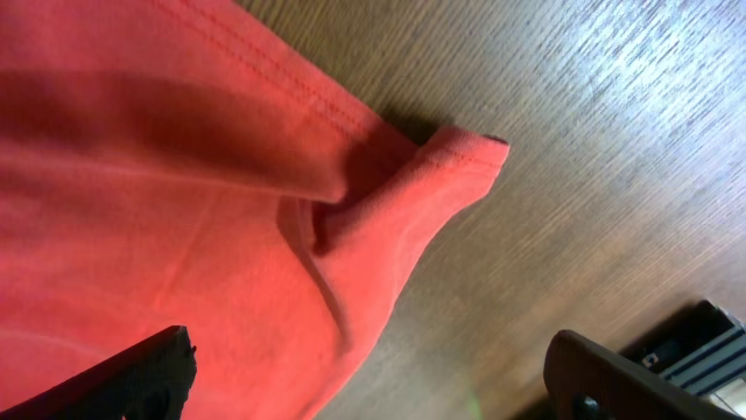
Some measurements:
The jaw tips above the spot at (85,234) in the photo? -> No.
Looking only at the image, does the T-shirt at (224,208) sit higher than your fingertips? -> Yes.
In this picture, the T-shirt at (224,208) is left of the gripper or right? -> Left.
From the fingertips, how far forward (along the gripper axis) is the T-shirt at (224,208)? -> 3.2 inches.
